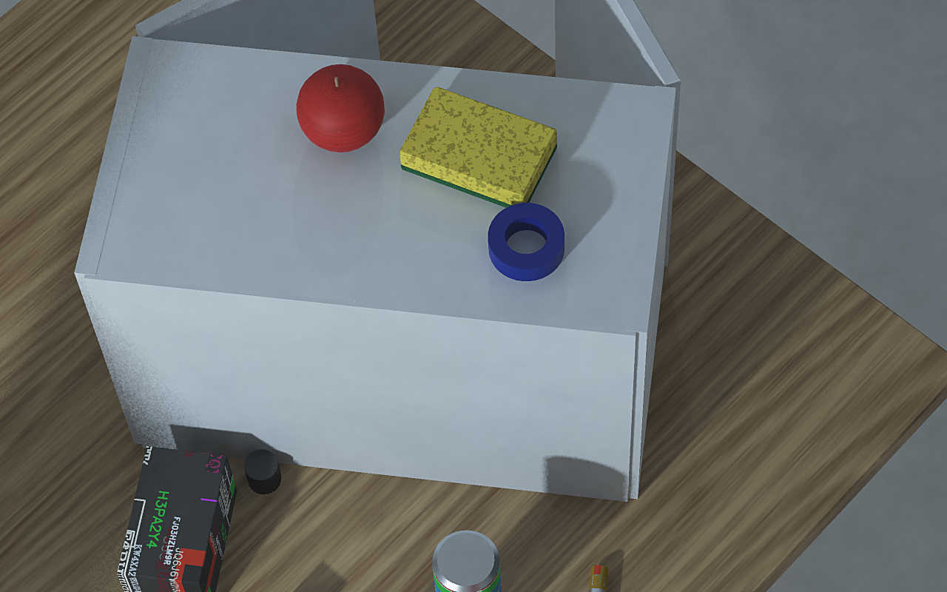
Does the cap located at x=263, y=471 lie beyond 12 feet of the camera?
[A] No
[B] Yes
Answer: A
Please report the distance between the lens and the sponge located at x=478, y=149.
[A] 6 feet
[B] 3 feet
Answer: A
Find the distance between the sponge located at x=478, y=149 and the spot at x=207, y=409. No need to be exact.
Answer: 1 foot
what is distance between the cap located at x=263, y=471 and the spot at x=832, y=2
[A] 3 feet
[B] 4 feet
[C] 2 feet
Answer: B
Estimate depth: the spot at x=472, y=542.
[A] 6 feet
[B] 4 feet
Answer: A
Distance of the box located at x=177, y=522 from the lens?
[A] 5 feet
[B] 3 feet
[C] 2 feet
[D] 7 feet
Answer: D
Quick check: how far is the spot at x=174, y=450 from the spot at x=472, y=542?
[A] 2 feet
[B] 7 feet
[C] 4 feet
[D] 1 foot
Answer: D
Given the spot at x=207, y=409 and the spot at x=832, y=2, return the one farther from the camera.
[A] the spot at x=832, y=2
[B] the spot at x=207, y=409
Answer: A
